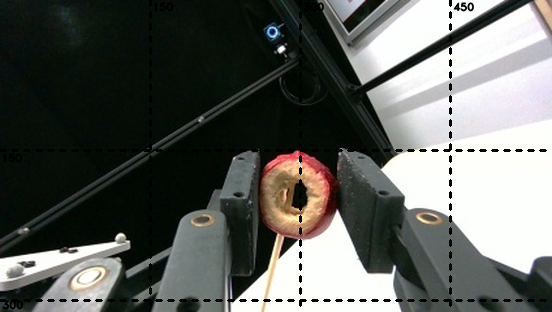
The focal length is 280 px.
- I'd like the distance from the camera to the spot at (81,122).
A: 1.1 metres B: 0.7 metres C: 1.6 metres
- A: 1.1 metres
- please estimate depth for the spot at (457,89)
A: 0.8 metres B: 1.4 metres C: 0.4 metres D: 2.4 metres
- B: 1.4 metres
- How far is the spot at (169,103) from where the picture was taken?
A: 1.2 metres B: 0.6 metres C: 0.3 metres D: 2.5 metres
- A: 1.2 metres
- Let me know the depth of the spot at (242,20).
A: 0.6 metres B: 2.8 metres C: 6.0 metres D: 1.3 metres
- D: 1.3 metres
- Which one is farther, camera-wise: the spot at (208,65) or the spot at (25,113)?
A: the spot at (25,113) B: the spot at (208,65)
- B: the spot at (208,65)
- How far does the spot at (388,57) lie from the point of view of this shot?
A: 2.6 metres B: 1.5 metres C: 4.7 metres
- B: 1.5 metres
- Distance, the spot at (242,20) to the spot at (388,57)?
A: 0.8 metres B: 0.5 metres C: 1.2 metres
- A: 0.8 metres
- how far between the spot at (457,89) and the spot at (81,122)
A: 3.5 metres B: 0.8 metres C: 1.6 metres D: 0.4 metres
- C: 1.6 metres
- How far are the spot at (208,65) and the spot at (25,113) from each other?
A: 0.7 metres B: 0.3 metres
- A: 0.7 metres
